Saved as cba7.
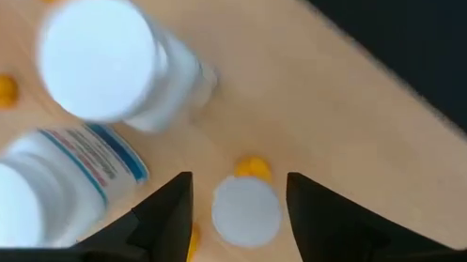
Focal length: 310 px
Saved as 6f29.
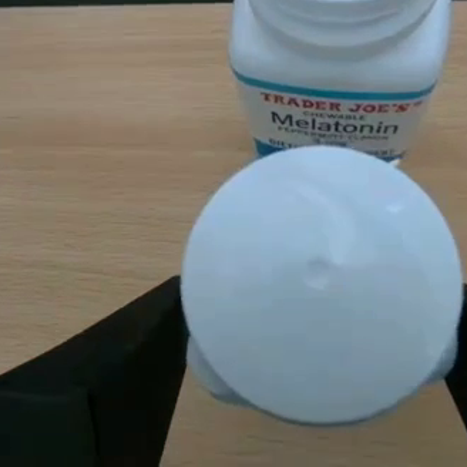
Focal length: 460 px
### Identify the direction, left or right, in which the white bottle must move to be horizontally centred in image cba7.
right

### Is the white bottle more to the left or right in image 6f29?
right

